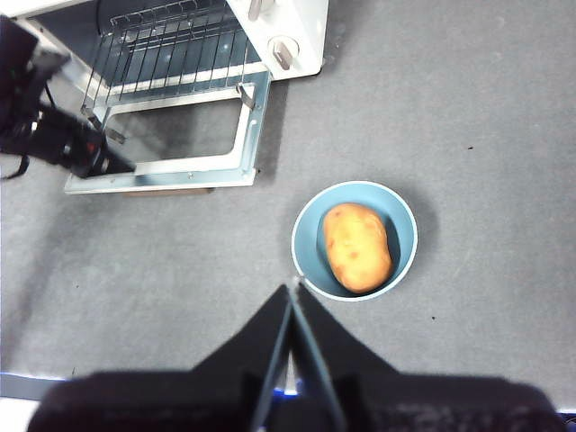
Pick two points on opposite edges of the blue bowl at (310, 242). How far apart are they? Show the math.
Actual size ≈ 11.8 cm
Edge pixels: (354, 181), (354, 301)
Size in the image = 301 - 181 = 120 px
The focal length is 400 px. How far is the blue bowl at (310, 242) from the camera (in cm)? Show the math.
Distance = focal length * actual size / size in the image = 400 * 11.8 / 120 = 39.3 cm
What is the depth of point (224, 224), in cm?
50.4
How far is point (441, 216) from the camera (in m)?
0.42
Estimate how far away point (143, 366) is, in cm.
46.3
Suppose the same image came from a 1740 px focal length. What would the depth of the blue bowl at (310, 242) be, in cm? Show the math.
Distance = focal length * actual size / size in the image = 1740 * 11.8 / 120 = 171.1 cm
